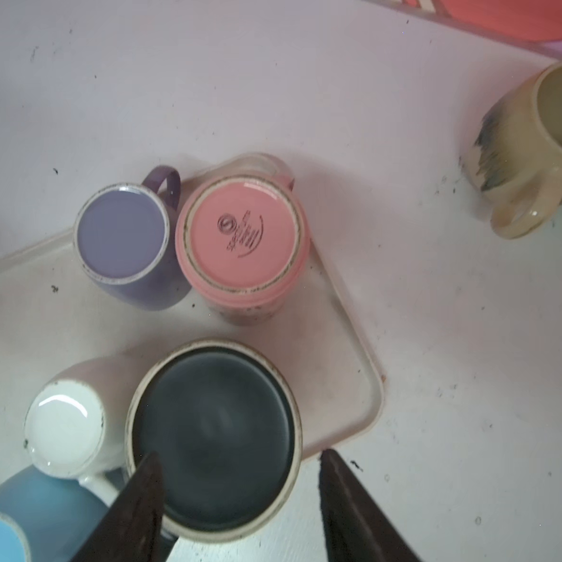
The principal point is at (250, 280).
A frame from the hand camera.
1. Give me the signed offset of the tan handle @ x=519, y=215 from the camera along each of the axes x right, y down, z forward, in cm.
(22.6, -5.2, 25.3)
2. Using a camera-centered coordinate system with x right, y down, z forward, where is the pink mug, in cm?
(0.4, -2.6, 20.1)
